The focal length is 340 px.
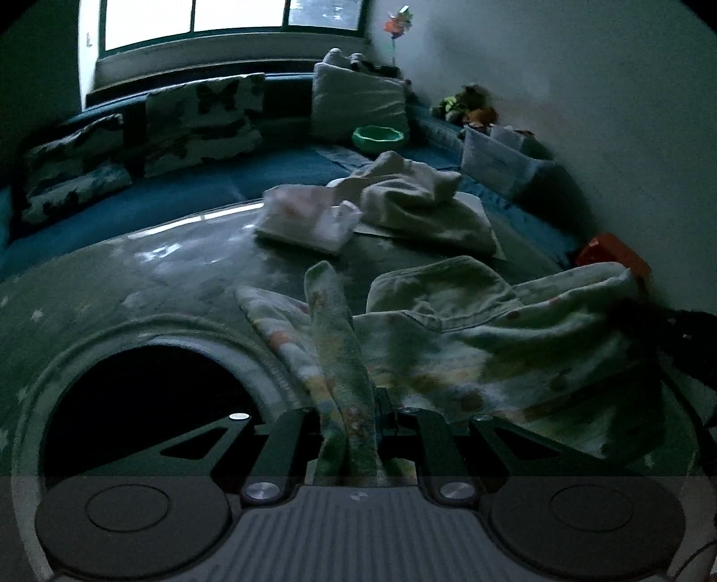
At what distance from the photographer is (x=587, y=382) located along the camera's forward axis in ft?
0.588

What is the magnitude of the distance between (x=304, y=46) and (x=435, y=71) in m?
1.012

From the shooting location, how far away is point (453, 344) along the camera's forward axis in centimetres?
21.1

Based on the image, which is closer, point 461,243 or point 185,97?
point 461,243

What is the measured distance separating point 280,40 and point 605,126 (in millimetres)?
2149

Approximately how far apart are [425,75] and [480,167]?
3.103 ft

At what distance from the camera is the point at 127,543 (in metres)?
0.037

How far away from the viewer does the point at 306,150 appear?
5.035ft

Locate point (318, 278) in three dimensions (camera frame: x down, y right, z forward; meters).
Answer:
(-0.016, -0.020, 0.151)

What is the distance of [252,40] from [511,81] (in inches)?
68.27

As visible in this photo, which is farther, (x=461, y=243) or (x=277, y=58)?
(x=277, y=58)

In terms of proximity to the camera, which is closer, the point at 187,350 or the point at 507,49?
the point at 187,350

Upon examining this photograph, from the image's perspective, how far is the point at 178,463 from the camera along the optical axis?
0.217ft

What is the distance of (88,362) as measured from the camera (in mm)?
252

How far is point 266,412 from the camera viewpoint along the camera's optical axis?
0.856 feet

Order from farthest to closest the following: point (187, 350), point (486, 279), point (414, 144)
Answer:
point (414, 144), point (187, 350), point (486, 279)

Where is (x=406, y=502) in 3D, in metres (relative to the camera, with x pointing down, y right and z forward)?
(0.037, 0.009, 0.057)

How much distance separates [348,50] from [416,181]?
243.3 cm

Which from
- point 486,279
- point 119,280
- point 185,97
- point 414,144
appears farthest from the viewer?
point 414,144

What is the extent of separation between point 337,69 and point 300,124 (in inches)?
15.44

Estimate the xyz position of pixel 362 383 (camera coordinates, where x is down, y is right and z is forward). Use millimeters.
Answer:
(27, 0, 123)

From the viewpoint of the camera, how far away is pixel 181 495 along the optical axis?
0.178 ft

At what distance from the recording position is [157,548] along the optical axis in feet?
0.125
